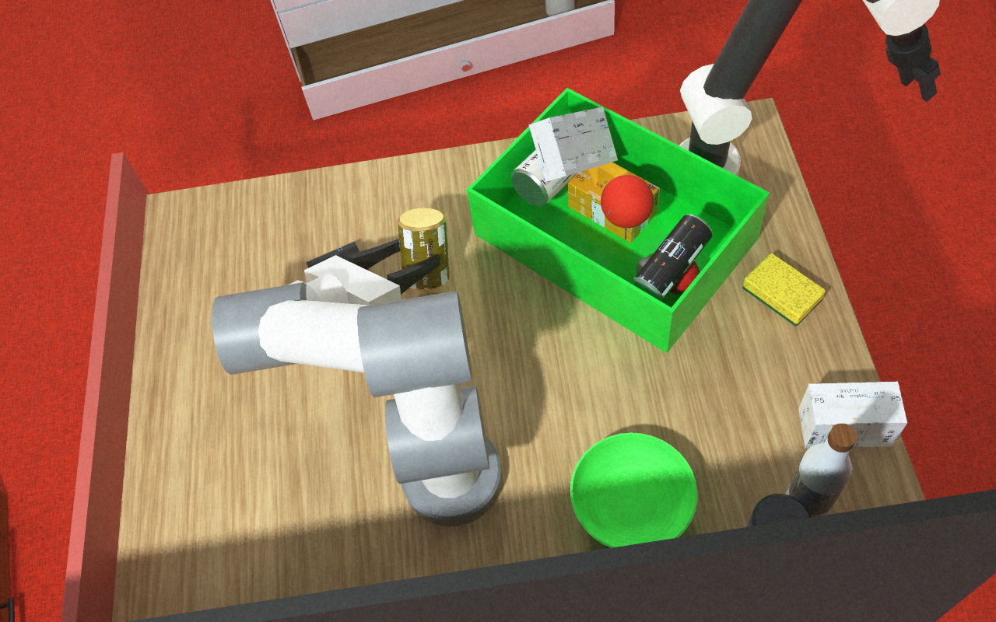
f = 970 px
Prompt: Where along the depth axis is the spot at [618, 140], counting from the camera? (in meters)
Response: approximately 1.60 meters

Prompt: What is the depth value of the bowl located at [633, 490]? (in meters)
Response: approximately 1.35 meters

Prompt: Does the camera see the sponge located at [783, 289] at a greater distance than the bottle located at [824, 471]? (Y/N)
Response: Y

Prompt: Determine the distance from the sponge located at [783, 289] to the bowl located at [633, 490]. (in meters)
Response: approximately 0.39 meters

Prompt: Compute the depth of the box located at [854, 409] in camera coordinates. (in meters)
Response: approximately 1.30 meters

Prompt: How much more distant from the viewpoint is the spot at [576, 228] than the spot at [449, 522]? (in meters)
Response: approximately 0.26 meters

